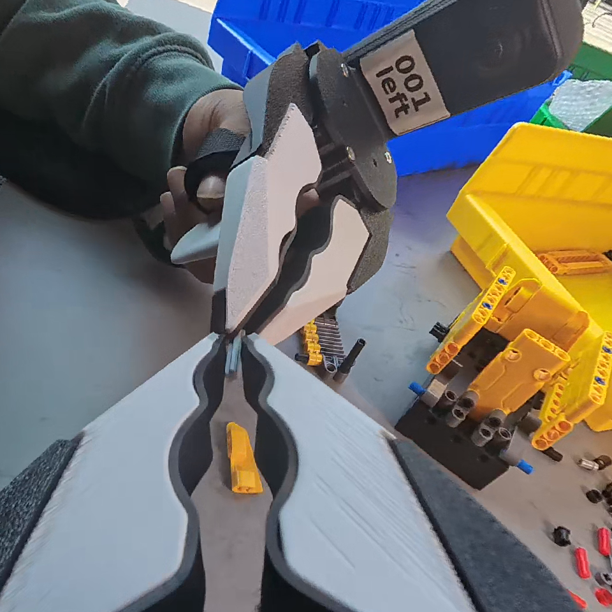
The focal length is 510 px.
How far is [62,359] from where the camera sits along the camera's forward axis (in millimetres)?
240

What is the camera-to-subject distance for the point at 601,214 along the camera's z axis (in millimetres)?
527

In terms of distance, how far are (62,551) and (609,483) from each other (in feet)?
1.15

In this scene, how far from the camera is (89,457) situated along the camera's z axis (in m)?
0.08

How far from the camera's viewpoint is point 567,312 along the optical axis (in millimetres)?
315

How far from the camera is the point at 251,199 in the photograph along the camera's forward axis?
175mm

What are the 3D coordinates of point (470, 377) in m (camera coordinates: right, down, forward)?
(0.093, 0.045, 0.310)

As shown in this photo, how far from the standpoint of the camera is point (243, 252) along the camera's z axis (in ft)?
0.54

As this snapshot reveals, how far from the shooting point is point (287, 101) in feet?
0.68

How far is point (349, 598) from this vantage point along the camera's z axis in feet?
0.21

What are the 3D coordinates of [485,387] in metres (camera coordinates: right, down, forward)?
(0.089, 0.045, 0.273)

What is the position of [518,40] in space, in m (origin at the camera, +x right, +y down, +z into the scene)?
(0.075, -0.093, 0.219)

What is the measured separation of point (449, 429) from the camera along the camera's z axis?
274 mm
